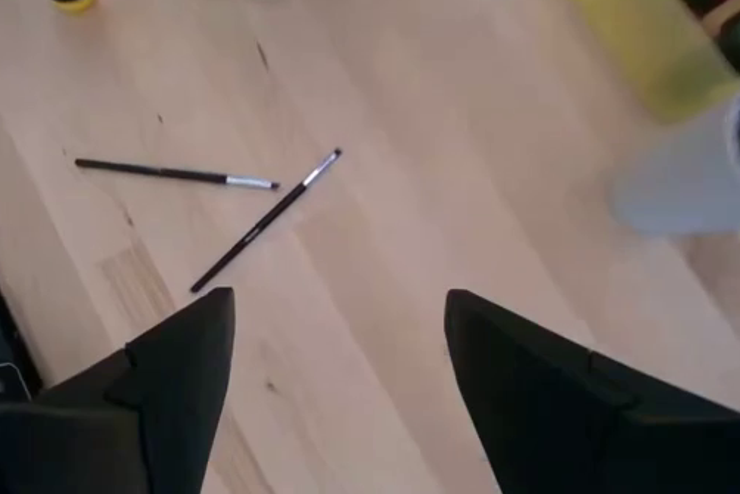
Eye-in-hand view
Question: Forward gap along the gripper's axis between gripper tips and the grey cup at (x=712, y=165)? A rough figure will do.
Answer: 6 inches

Question: Where does the grey cup at (x=712, y=165) sit laterally compared with the fingertips? A rough figure will do.
Answer: Right 8 inches

